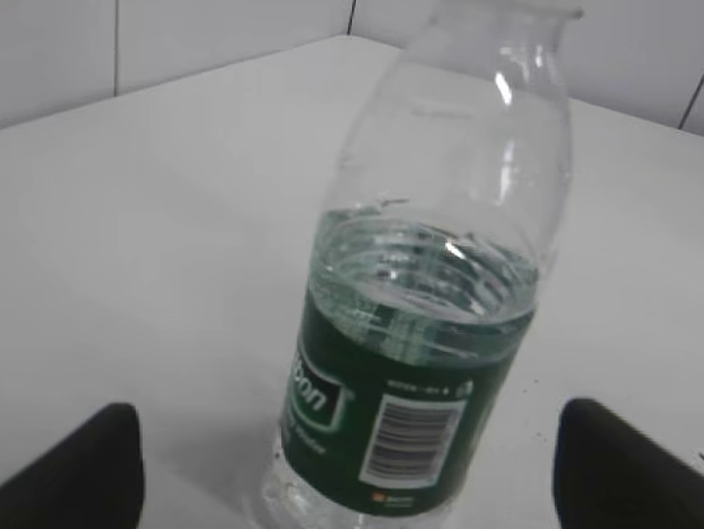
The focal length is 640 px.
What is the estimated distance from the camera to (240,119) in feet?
1.497

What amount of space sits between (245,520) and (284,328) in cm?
9.7

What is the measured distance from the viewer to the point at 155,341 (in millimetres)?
254

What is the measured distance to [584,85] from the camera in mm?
661

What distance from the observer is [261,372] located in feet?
0.827

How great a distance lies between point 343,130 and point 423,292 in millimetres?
348

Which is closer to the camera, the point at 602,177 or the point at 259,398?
the point at 259,398

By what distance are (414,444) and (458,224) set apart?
55 mm

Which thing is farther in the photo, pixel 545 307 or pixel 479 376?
pixel 545 307

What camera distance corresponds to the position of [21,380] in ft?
0.733

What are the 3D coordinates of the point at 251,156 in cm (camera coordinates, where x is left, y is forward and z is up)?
(6.5, 41.3, 7.0)

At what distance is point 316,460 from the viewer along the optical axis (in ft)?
0.557

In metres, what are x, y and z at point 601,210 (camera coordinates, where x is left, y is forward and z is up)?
(-0.169, 0.444, 0.037)

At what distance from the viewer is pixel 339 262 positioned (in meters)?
0.152

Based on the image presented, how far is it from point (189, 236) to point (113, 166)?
79 mm

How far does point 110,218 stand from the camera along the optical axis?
0.320 meters

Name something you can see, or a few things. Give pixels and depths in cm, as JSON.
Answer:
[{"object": "bottle", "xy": [419, 346], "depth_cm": 14.6}]

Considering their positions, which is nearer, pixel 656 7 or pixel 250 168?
pixel 250 168
